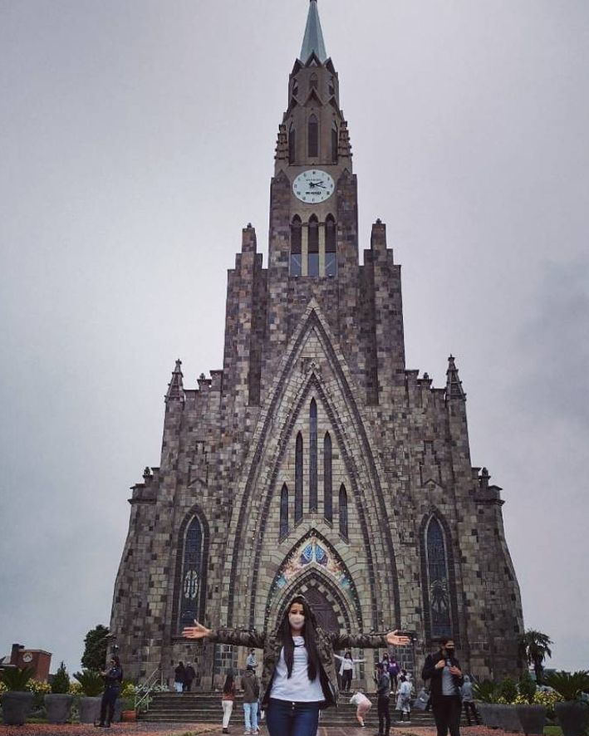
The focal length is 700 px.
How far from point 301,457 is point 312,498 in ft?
6.81

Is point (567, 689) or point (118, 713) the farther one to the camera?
point (118, 713)

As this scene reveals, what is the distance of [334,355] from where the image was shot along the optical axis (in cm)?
3442

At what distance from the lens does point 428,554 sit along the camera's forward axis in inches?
1237

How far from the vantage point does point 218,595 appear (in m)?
29.8

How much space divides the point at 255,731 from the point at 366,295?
24549 millimetres

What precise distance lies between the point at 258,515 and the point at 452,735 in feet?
76.5

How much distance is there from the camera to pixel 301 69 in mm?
44541

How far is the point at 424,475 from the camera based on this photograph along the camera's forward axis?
107 ft

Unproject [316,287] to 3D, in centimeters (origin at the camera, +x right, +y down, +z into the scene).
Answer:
(113, -423, 3678)

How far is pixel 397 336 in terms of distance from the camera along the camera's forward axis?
116 feet

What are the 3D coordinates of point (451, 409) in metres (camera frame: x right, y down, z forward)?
(7.60, 2.00, 34.02)

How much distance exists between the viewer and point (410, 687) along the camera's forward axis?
955 inches

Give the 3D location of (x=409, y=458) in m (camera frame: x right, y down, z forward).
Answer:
(5.36, 4.22, 32.76)

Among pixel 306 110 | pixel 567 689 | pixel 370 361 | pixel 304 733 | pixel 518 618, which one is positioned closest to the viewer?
pixel 304 733

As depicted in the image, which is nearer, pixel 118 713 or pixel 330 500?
pixel 118 713

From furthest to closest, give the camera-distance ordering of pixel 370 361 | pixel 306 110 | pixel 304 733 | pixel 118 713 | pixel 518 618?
1. pixel 306 110
2. pixel 370 361
3. pixel 518 618
4. pixel 118 713
5. pixel 304 733

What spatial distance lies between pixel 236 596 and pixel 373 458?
28.1 ft

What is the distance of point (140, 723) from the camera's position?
2091 cm

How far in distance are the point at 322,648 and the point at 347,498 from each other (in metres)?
26.6

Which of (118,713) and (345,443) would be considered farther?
(345,443)

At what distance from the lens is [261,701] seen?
5.13m

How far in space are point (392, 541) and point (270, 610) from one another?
6087 millimetres
